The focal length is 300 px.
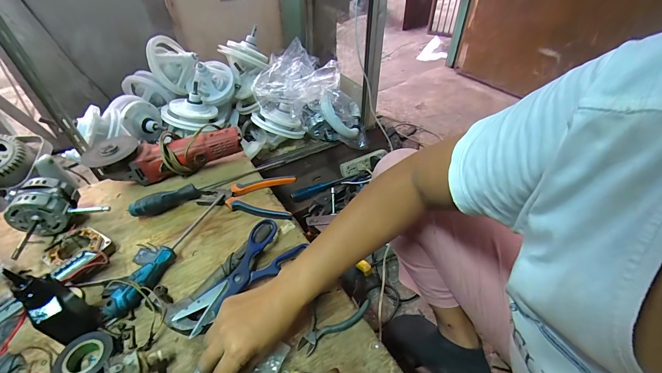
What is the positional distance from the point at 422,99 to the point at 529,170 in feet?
4.951

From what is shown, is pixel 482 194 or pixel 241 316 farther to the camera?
pixel 241 316

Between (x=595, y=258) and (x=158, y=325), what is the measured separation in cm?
48.2

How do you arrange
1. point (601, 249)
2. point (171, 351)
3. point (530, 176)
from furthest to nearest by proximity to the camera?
1. point (171, 351)
2. point (530, 176)
3. point (601, 249)

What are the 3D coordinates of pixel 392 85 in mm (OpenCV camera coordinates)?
(377, -620, 1830)

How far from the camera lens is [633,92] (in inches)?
6.77

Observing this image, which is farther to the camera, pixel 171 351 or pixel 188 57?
pixel 188 57

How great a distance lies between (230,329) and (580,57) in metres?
1.712

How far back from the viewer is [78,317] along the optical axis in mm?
397

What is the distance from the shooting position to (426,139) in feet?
4.417

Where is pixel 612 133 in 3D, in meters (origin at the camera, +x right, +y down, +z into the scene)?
(0.171, -0.032, 0.181)

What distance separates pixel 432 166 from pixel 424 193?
36mm

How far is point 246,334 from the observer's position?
32.1 cm

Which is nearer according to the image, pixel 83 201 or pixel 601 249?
pixel 601 249

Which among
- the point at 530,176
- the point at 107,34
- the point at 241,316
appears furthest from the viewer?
the point at 107,34

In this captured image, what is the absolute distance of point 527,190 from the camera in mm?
251

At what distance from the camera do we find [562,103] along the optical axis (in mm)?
212

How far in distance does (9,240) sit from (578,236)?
2.599ft

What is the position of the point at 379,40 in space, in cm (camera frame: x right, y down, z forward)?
(14.7, -44.2, 90.0)

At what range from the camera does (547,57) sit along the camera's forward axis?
143.0cm

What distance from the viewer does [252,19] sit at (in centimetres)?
118.4

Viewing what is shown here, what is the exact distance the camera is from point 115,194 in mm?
597

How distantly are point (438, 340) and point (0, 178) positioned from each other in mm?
969
